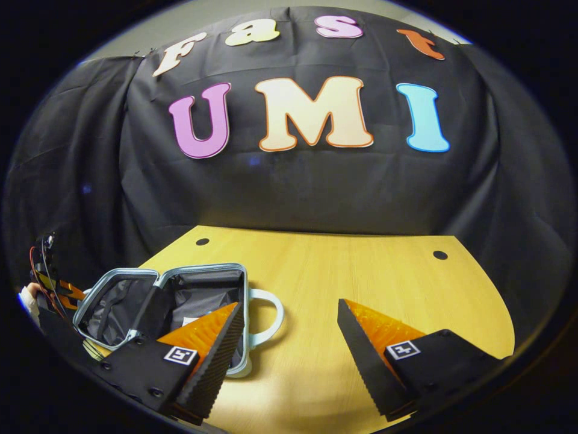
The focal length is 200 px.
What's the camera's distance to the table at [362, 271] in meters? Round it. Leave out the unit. 0.52
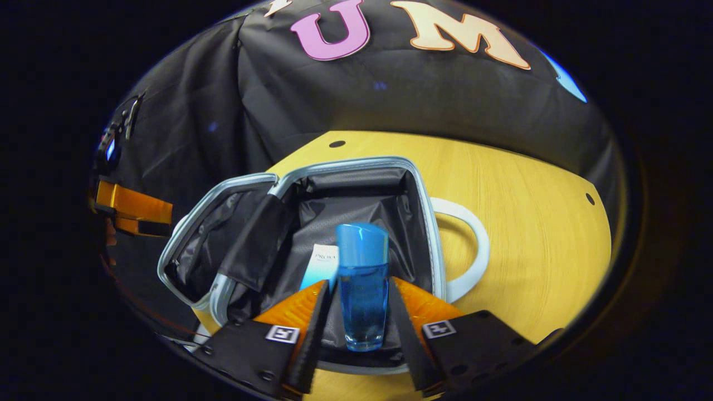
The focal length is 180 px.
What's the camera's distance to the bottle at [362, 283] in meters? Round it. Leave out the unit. 0.12
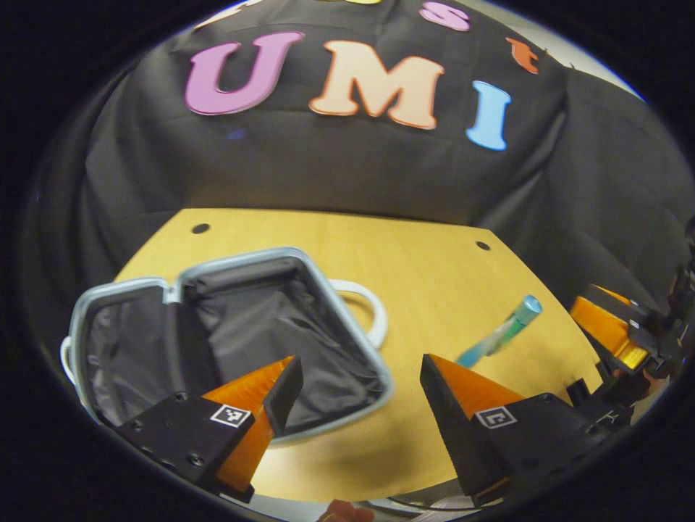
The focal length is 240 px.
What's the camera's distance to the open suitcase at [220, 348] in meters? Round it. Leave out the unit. 0.26
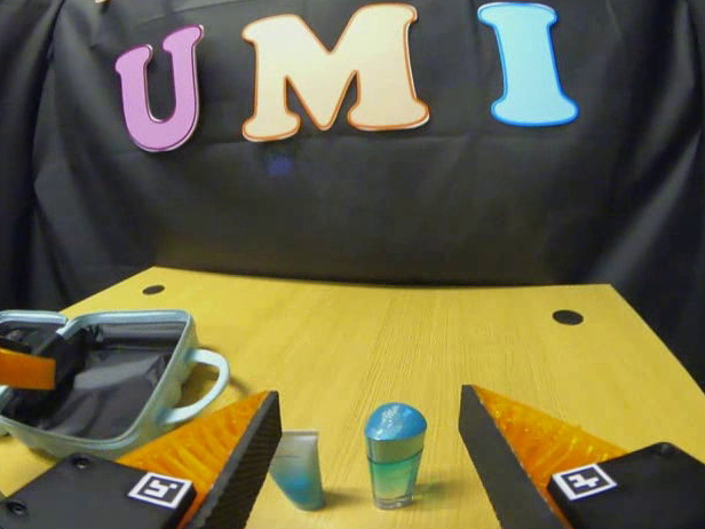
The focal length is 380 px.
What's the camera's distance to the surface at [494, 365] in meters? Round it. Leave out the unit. 0.51
